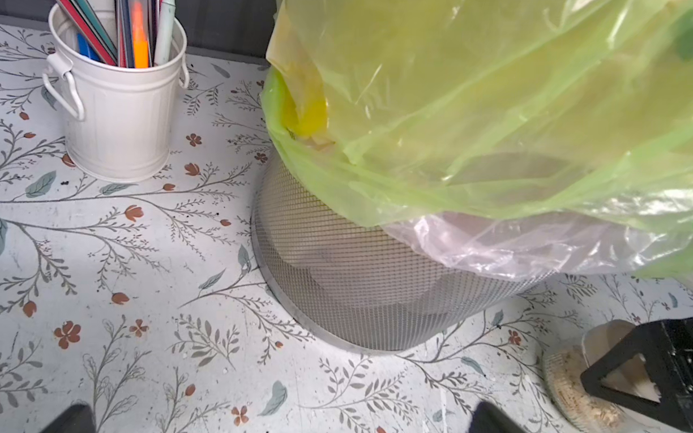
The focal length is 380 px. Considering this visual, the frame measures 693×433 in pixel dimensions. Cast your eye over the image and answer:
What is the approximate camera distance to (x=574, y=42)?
115 millimetres

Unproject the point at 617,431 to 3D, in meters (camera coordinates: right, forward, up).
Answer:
(0.225, 0.377, -0.171)

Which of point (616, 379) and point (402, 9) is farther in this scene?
point (616, 379)

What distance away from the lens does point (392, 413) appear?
319mm

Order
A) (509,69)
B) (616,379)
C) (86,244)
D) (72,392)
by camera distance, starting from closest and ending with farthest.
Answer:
(509,69) → (72,392) → (86,244) → (616,379)

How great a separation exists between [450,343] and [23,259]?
0.37 metres

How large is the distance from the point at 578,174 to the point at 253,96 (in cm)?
39.4

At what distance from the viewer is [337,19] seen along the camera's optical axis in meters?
0.15

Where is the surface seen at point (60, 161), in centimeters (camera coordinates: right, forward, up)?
(-24.9, 29.1, 4.5)

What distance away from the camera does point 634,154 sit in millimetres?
134

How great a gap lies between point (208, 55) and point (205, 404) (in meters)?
0.39

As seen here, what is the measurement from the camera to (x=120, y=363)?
23.7cm

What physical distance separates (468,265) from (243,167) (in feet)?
0.87

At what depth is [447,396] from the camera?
1.159 feet

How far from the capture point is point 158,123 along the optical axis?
0.29m

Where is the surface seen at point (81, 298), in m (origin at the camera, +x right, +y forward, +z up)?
(-0.190, 0.245, -0.055)

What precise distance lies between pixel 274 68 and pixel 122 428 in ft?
0.75

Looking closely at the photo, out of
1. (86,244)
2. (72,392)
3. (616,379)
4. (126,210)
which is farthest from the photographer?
(616,379)

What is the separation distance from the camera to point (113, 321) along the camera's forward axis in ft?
0.81

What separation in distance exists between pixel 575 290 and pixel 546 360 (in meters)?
0.15

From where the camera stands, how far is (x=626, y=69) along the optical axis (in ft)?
0.39

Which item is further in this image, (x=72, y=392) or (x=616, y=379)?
(x=616, y=379)

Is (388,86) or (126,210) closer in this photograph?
(388,86)
